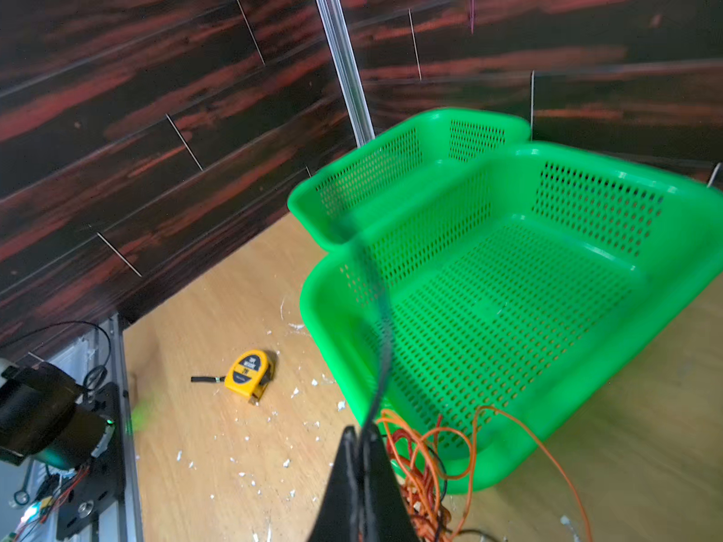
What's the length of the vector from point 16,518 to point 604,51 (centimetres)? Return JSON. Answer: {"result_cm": 93.3}
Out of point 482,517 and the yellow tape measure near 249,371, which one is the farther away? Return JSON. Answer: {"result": "yellow tape measure near 249,371"}
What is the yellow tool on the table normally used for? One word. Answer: Measuring
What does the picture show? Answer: A gripper holds a dark, thin cable above a wooden table with two green plastic baskets, a yellow tape measure and a bundle of orange cord.
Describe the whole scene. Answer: Two green perforated baskets sit on a light wooden surface, with a tangle of orange cord beside the nearer one. A yellow tape measure lies to the left among small white scraps, and black robot hardware with wires is at the left edge. Dark reddish-brown wood-patterned panels form the background.
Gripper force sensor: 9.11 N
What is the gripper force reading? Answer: The gripper force reading is 9.11 N.
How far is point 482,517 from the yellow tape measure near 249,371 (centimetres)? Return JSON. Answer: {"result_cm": 29.9}
